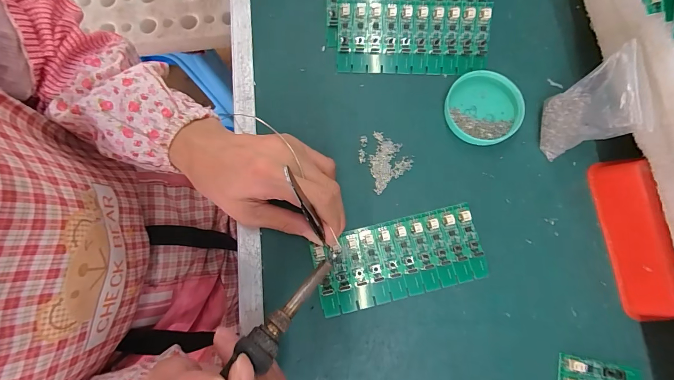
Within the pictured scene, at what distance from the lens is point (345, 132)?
296 millimetres

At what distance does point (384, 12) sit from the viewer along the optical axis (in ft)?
0.967

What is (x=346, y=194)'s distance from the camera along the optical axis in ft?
0.938

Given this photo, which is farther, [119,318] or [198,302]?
[198,302]

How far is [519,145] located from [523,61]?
3.39 inches

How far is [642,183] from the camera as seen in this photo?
240 mm

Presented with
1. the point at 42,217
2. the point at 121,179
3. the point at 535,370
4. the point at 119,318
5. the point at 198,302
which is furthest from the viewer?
the point at 198,302

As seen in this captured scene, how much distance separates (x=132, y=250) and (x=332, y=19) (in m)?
0.282

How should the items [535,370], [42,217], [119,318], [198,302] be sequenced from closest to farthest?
[42,217], [535,370], [119,318], [198,302]

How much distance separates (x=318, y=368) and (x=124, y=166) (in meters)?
0.272

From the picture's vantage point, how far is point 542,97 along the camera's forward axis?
0.296 m

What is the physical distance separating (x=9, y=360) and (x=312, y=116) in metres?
0.262

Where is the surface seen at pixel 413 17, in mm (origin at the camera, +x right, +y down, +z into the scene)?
(70, -158, 294)

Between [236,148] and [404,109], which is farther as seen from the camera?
[404,109]

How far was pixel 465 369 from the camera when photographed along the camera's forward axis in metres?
0.251

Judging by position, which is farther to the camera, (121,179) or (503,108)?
(121,179)

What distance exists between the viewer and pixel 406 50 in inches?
11.86

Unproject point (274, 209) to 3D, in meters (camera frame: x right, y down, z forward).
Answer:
(-0.046, 0.014, 0.246)

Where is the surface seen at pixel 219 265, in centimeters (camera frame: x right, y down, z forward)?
(-14.1, 9.1, 39.8)

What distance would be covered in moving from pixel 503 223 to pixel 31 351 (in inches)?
13.84

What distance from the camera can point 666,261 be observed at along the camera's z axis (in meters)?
0.228

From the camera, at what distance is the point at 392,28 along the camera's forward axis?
11.73 inches

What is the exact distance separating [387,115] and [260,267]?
0.176 m
